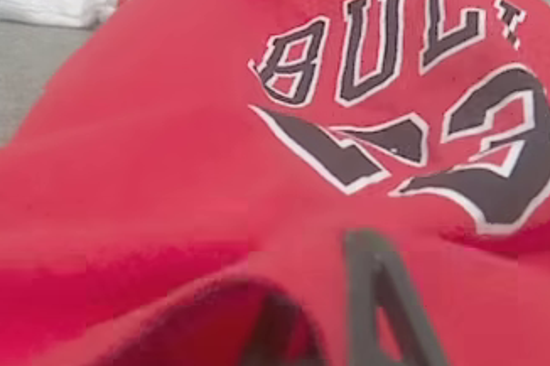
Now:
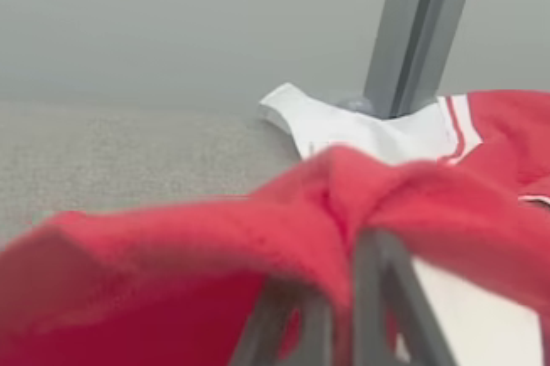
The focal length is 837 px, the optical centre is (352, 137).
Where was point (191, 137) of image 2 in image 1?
out of view
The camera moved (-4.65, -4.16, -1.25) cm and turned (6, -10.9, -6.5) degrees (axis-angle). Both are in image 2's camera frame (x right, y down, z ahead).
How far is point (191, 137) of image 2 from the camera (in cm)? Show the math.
In image 1: out of view, so can't triangulate
Depth ≈ 36.6 cm
